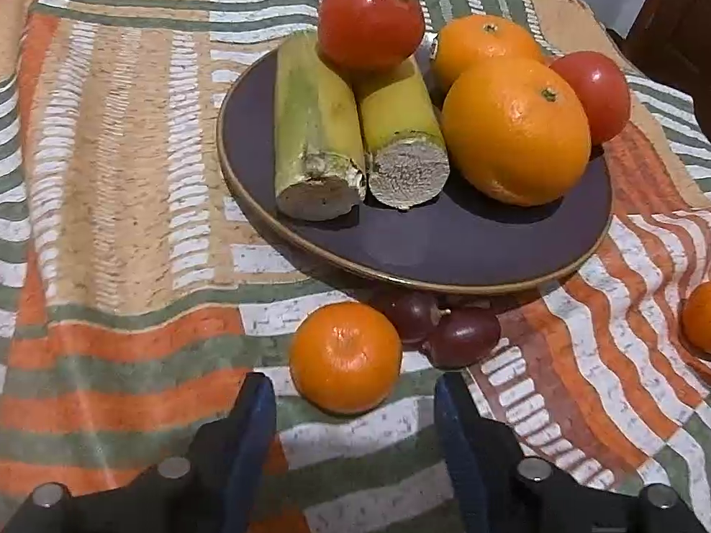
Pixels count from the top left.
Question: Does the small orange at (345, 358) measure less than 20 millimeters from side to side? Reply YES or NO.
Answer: NO

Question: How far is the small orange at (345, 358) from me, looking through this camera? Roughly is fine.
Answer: 13 centimeters, roughly.

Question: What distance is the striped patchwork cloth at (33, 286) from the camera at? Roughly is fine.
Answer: Looks like 15 centimeters.

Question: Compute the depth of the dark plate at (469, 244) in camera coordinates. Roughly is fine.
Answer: Estimated at 17 centimeters.

